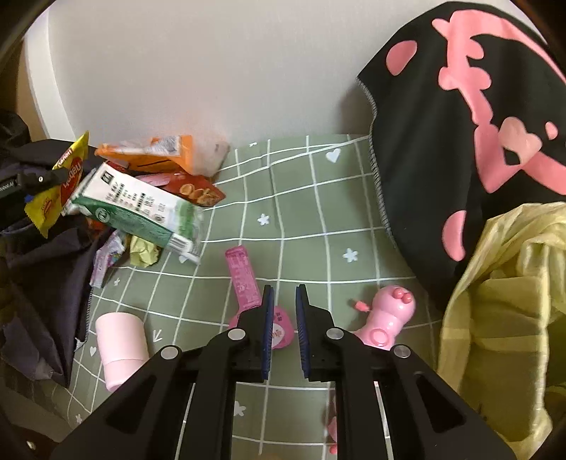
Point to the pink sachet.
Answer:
(242, 280)

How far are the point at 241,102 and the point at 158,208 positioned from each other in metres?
0.160

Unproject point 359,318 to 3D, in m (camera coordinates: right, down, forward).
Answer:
(0.067, 0.070, 0.175)

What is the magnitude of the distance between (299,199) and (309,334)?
16.5cm

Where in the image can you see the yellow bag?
[513, 301]

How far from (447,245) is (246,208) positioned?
0.217 m

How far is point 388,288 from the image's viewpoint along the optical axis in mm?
163

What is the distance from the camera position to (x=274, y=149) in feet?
0.813

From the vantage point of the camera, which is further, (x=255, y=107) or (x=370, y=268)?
(x=255, y=107)

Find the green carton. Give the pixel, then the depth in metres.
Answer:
(142,209), 0.189 metres

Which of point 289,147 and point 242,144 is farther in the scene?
point 242,144

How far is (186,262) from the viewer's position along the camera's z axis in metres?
0.237

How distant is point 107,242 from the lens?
225 millimetres

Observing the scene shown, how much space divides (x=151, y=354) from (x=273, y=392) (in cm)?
12.4

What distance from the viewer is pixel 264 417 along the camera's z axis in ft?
0.420

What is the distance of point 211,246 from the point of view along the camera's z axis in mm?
246

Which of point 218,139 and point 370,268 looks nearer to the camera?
point 370,268

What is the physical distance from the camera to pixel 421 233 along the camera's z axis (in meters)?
0.141

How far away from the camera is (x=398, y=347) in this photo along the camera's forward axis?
0.064 metres

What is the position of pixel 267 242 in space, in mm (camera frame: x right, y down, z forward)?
(-17, 4, 238)
